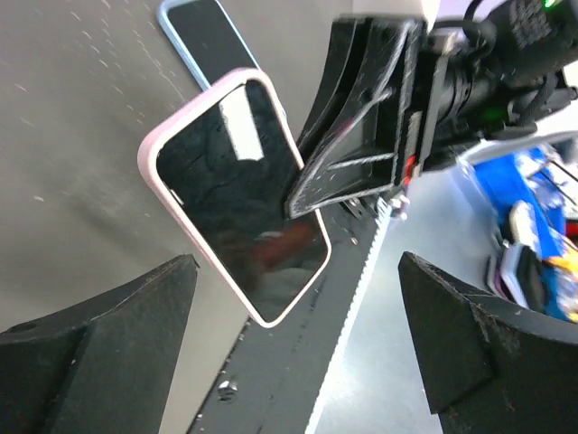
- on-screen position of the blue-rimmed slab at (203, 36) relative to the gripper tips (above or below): above
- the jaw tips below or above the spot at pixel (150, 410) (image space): above
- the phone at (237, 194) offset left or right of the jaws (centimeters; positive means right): -3.0
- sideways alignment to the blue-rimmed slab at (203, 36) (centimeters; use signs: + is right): -9.1
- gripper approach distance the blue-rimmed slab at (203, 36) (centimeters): 26.9
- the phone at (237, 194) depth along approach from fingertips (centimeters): 4.3
